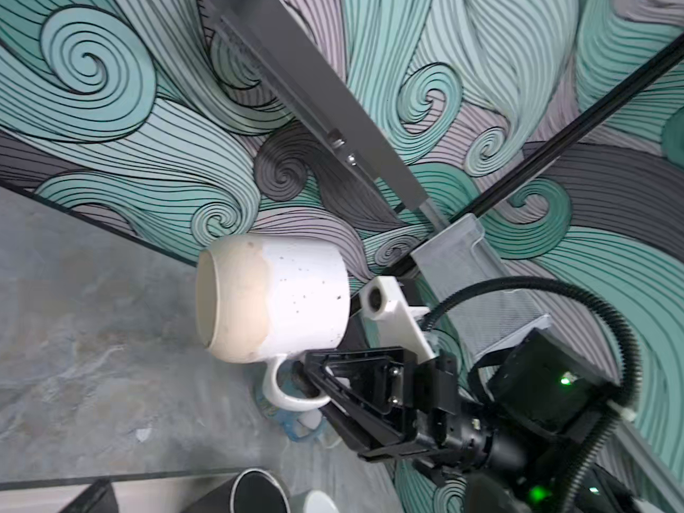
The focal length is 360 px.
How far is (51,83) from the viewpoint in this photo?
16.36 inches

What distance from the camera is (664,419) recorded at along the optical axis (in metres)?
0.656

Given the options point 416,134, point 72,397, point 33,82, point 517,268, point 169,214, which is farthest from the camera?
point 517,268

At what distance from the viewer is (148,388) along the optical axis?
412 mm

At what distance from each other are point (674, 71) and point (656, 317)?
470 mm

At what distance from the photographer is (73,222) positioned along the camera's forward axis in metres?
0.478

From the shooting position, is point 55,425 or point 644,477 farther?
point 644,477

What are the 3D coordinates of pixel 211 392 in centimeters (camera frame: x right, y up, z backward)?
(-19.5, -18.9, -49.3)

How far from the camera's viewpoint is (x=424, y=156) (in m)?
0.770

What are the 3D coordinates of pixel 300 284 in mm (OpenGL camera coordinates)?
(-29, -18, -235)

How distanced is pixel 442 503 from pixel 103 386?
715 millimetres

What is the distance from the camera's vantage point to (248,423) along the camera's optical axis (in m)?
0.517

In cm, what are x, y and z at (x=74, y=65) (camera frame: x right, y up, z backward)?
(-33.2, 22.1, -41.8)

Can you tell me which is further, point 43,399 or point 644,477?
point 644,477

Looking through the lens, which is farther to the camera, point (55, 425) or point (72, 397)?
point (72, 397)

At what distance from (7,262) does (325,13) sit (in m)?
0.497

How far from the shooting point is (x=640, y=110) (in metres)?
0.849

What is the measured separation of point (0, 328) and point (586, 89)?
106.0 cm

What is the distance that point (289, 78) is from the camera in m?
0.373

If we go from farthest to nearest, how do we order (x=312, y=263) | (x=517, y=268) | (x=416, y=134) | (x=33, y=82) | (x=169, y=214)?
1. (x=517, y=268)
2. (x=416, y=134)
3. (x=169, y=214)
4. (x=33, y=82)
5. (x=312, y=263)

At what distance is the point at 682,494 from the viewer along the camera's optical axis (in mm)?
598

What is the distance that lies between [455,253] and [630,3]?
19.05 inches

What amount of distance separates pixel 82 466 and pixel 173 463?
0.103 metres
